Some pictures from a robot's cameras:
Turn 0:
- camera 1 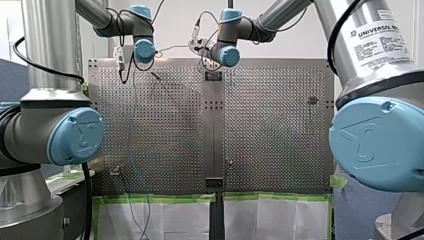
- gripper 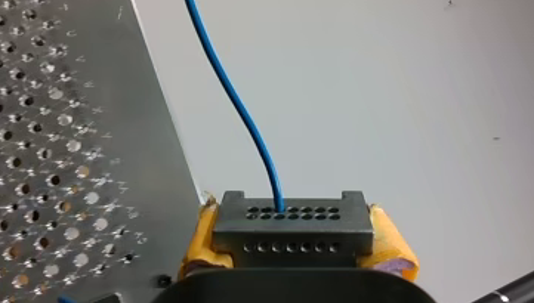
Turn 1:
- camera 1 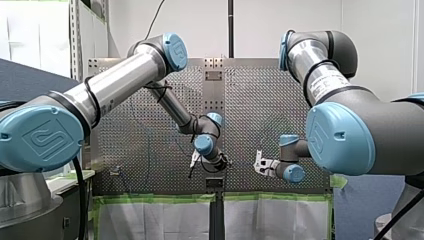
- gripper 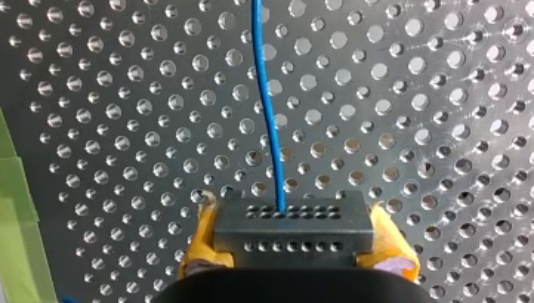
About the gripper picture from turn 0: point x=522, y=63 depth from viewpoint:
457 millimeters
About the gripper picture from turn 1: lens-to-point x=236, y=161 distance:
273 millimeters
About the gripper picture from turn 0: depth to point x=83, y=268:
322 millimeters
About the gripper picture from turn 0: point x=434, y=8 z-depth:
435 millimeters
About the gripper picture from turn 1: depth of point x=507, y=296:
268 millimeters
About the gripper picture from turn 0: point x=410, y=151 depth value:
411 millimeters
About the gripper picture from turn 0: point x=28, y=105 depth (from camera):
326 millimeters
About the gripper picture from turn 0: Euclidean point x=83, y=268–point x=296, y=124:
198 millimeters
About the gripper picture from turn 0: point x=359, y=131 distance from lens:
399 millimeters
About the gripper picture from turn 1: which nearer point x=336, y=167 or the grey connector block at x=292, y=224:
the grey connector block at x=292, y=224
